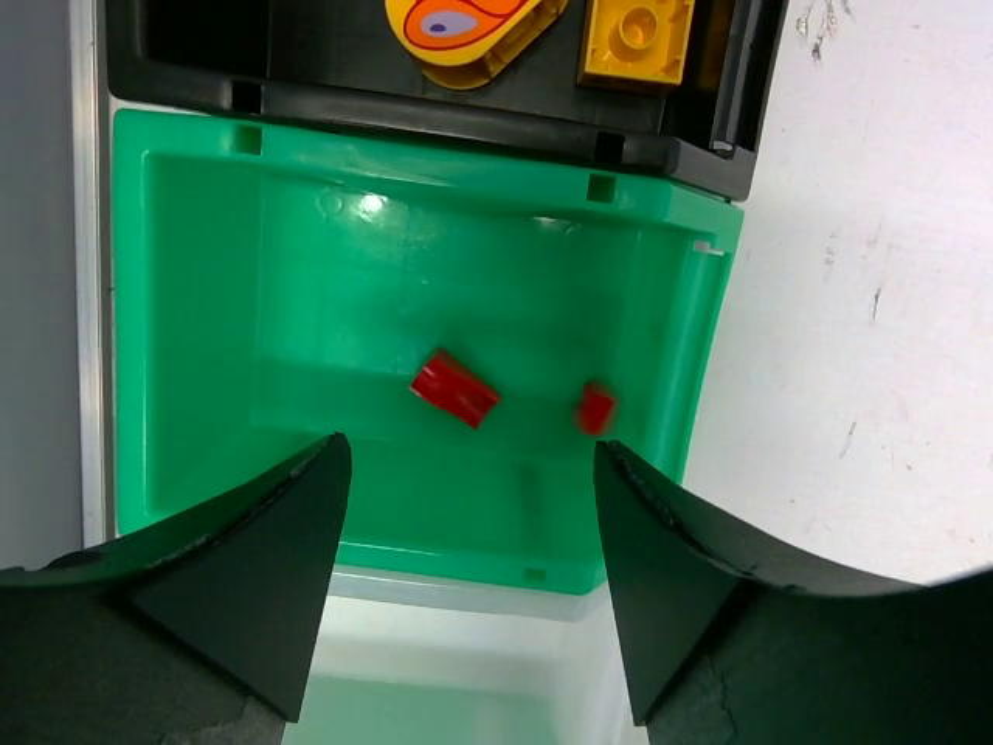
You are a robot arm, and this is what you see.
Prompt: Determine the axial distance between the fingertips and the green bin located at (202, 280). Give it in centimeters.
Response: 6 centimeters

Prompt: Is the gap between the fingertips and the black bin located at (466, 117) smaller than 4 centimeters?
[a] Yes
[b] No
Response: b

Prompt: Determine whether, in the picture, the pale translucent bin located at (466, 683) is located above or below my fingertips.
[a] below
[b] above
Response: a

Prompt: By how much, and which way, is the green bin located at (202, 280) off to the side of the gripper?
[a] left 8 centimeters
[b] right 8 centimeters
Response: a

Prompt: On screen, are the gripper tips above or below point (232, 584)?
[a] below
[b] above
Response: b

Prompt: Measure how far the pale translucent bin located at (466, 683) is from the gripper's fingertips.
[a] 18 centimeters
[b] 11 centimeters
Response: a

